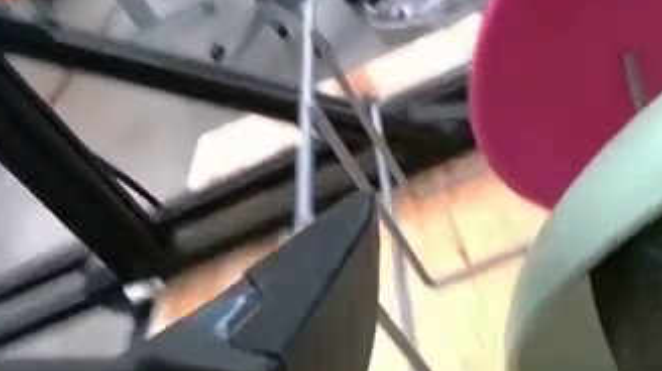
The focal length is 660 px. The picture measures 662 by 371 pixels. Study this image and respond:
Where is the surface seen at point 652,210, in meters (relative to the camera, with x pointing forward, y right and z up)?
(0.081, 0.042, -0.003)

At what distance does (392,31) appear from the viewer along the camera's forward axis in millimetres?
2134

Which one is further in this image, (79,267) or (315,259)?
(79,267)

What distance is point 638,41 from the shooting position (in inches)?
7.13

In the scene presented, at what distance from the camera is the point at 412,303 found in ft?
1.226

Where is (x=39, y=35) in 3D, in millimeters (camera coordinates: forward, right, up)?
(392, -165, 87)

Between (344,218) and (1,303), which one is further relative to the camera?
(1,303)

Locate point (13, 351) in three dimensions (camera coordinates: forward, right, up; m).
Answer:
(0.553, -0.240, -0.125)

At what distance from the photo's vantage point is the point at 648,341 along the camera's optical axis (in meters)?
0.081

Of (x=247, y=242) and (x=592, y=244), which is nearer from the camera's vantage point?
(x=592, y=244)

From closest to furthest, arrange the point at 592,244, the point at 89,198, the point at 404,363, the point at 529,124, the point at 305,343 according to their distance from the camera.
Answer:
the point at 305,343
the point at 592,244
the point at 529,124
the point at 404,363
the point at 89,198

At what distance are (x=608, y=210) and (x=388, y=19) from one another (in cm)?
220.4

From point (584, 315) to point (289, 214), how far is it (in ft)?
1.208

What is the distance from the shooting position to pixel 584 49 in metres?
0.184

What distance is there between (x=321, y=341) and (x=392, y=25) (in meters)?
2.184

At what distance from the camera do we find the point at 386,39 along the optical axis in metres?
2.115

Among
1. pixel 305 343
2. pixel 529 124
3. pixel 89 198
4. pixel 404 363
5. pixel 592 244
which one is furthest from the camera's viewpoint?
pixel 89 198

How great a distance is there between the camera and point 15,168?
43.9 cm

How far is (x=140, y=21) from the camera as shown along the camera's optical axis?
3319mm

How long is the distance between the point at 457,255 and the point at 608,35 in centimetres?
21.9

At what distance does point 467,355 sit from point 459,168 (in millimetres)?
144

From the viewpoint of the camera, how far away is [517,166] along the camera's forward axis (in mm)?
215

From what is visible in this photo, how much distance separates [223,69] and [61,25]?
0.094 meters
